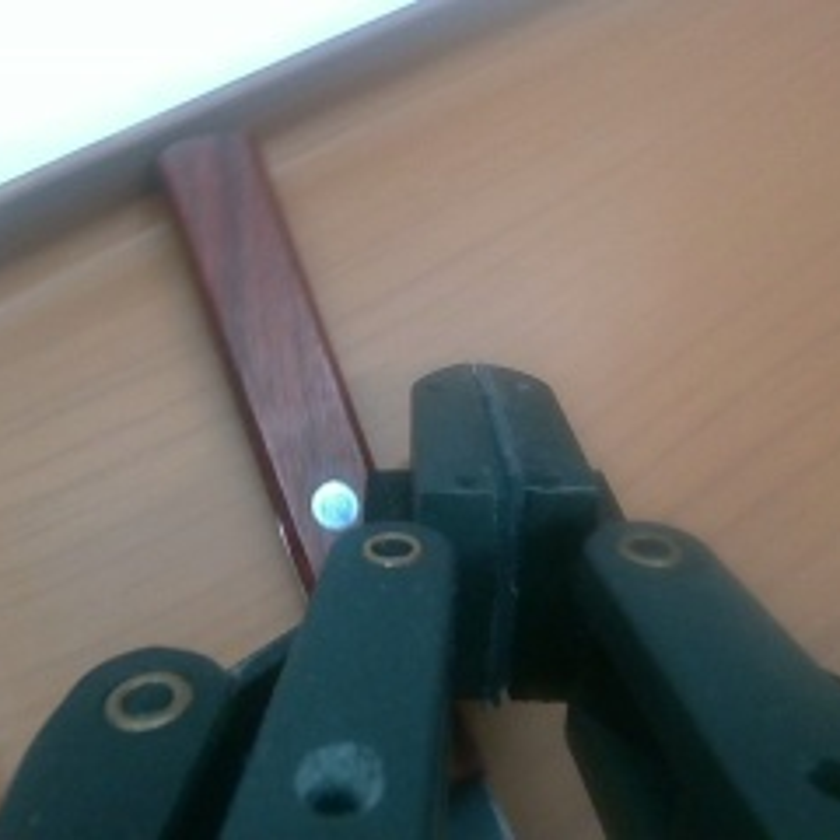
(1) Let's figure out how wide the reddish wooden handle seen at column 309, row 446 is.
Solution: 0.015 meters
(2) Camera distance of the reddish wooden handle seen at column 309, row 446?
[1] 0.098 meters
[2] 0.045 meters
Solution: 1
